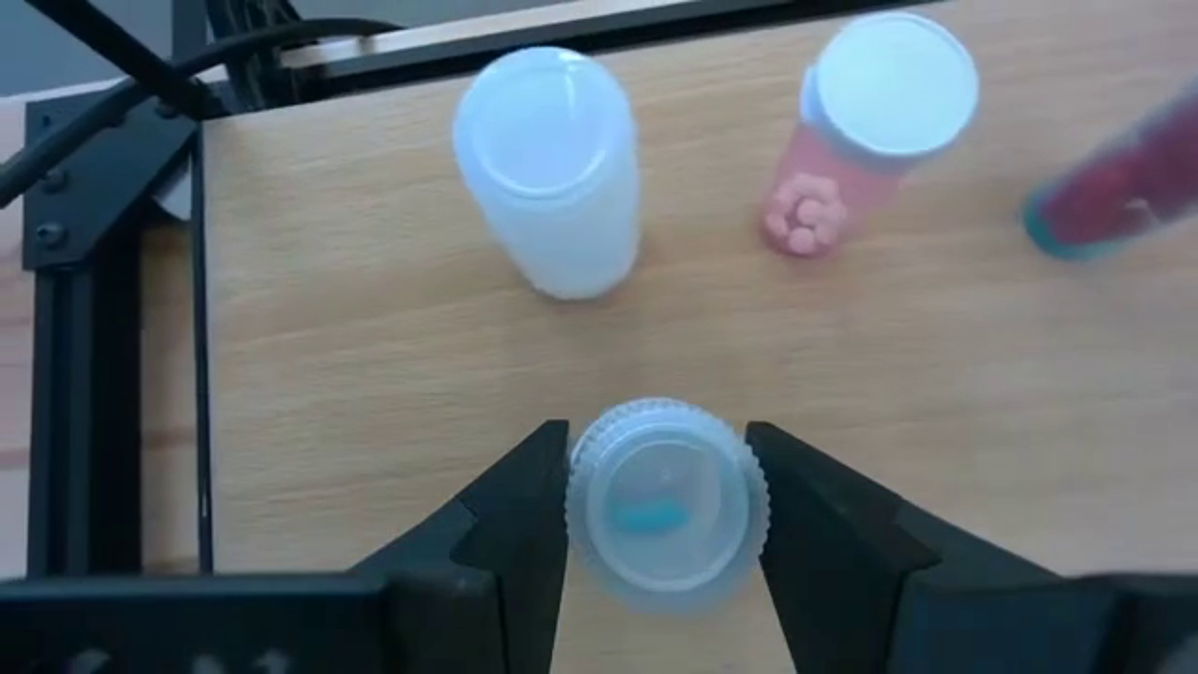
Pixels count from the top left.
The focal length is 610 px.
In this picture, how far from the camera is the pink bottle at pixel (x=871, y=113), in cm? About 9.8 centimetres from the camera.
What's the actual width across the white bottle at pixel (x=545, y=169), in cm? About 3.2 centimetres across.
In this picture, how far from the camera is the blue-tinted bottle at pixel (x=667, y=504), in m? Roughly 0.091 metres.
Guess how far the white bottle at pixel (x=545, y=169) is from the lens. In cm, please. Approximately 10.3 centimetres.
